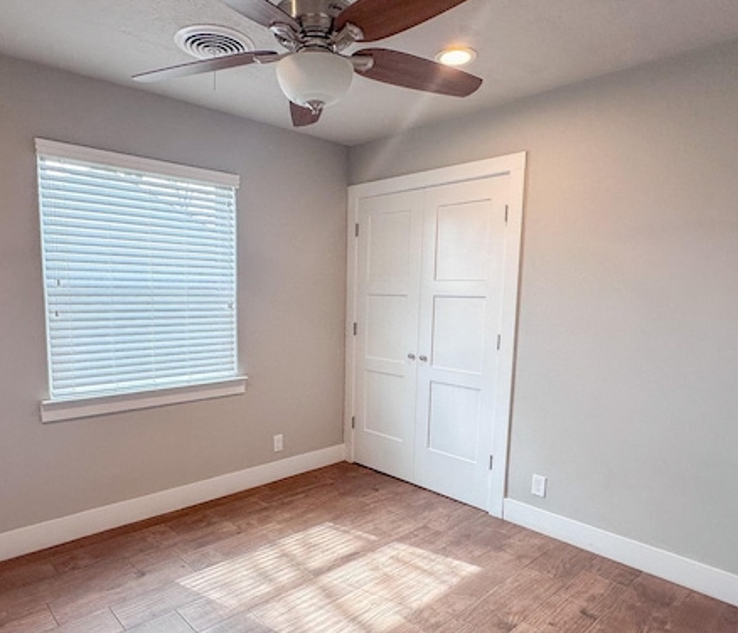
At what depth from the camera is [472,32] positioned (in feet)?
7.51

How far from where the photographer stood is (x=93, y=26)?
2.09 metres

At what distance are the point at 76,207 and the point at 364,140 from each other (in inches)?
83.2

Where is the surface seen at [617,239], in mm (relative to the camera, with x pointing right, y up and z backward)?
(1240, 371, -2751)

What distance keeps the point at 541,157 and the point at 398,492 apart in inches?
90.4

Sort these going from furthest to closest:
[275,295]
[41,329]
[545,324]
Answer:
1. [275,295]
2. [545,324]
3. [41,329]

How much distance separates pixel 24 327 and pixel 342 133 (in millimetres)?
2419

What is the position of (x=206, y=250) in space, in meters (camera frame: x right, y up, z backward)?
(-1.04, 0.41, -3.12)

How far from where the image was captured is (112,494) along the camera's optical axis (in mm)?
2702

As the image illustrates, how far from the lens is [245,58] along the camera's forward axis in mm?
1717

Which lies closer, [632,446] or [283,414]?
[632,446]

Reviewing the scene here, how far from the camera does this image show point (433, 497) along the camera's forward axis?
343cm

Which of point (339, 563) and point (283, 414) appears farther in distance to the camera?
point (283, 414)

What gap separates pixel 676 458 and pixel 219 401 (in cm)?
257

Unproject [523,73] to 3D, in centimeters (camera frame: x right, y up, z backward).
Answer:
(75, 120, -272)

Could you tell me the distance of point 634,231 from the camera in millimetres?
2696

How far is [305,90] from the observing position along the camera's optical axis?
160 cm

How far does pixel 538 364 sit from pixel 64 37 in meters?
2.87

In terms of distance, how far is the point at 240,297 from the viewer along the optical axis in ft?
10.8

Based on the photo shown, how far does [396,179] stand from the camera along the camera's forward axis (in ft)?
12.0

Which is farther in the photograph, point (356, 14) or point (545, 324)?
point (545, 324)

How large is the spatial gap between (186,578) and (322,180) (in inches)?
111

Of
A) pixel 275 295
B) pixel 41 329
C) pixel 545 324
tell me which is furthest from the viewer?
pixel 275 295
